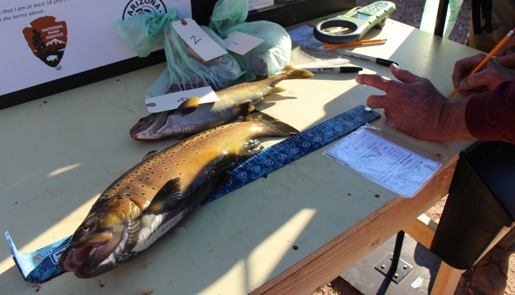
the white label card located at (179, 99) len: 12.0 centimeters
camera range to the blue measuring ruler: 95.4 centimeters
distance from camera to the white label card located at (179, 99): 107.2 centimeters
